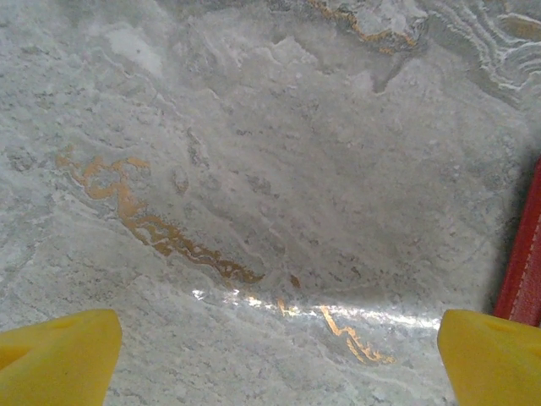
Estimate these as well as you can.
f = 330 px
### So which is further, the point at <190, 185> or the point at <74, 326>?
the point at <190, 185>

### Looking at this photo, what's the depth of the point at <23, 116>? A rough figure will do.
approx. 0.10 m

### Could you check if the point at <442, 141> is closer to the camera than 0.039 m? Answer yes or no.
no

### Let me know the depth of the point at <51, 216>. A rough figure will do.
approx. 0.10 m

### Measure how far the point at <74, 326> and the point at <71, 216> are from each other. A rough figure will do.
approx. 0.04 m

